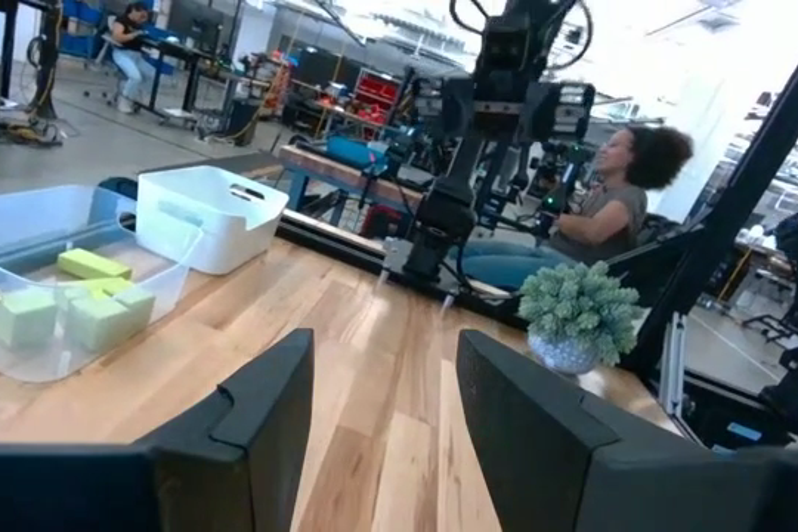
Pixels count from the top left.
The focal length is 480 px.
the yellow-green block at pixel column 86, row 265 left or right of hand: Left
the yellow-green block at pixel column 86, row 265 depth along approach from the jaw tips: 13 in
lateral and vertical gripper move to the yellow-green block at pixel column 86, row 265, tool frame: Left: 10 in, then down: 4 in
